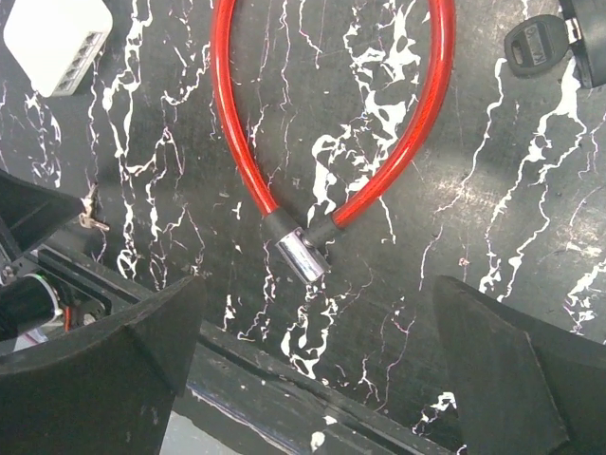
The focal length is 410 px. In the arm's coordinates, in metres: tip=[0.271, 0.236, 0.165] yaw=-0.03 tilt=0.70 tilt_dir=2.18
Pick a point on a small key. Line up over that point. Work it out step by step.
Small key: pixel (537, 41)
Spot straight below the gripper: (410, 192)
Error right in the picture ≈ 0.064 m
Error up in the picture ≈ 0.089 m
Picture right, in the arm's axes = (cos(yaw), sin(yaw)) = (cos(-0.03), sin(-0.03)) = (1.000, -0.030)
Picture up, in the arm's axes = (-sin(yaw), cos(yaw)) = (0.030, 1.000)
Move = error right · picture right + error up · picture up = 0.064 · (1.000, -0.030) + 0.089 · (0.030, 1.000) = (0.067, 0.087) m
Goal = tip + move = (0.271, 0.236) + (0.067, 0.087) = (0.338, 0.323) m
Length of the move = √(0.067² + 0.087²) = 0.110 m
Already lined up (within 0.02 m)? 0.110 ≥ 0.02, so no
